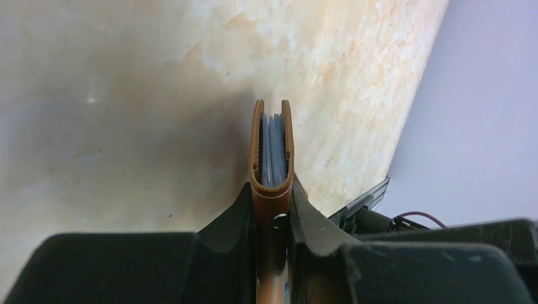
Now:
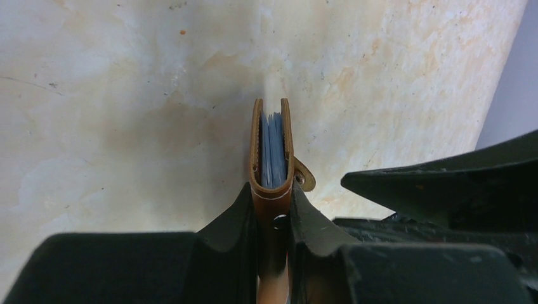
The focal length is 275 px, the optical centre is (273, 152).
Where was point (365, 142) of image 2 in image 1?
[331, 138]
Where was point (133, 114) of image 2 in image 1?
[151, 62]
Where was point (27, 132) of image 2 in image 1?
[19, 53]
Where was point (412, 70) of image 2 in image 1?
[369, 77]
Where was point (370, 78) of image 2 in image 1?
[344, 77]
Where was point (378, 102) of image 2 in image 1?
[345, 101]
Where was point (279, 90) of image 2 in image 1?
[282, 70]
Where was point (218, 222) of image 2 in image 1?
on the gripper
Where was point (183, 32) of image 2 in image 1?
out of view
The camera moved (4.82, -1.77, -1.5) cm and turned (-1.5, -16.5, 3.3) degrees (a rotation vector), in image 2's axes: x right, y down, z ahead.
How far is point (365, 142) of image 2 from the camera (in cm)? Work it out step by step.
In image 1: (331, 138)
Lens distortion: small
Without the rotation = (331, 138) rotated by (1.5, 16.5, -3.3) degrees = (421, 123)
Disparity in x = 421 - 365 = 56 px
Pixels from centre = 421 - 273 = 148 px
Depth = (focal length * move right - pixels from centre * move ahead) / disparity = (275 * 4.82 - 148 * (-1.5)) / 56 = (1325.5 - (-222)) / 56 = 1547.5 / 56 = 27.6 cm
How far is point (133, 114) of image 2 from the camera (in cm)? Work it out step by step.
In image 1: (151, 62)
Lens distortion: small
Without the rotation = (151, 62) rotated by (1.5, 16.5, -3.3) degrees = (232, 66)
Disparity in x = 232 - 133 = 99 px
Pixels from centre = 232 - 273 = -41 px
Depth = (focal length * move right - pixels from centre * move ahead) / disparity = (275 * 4.82 - (-41) * (-1.5)) / 99 = (1325.5 - 61.5) / 99 = 1264 / 99 = 12.8 cm
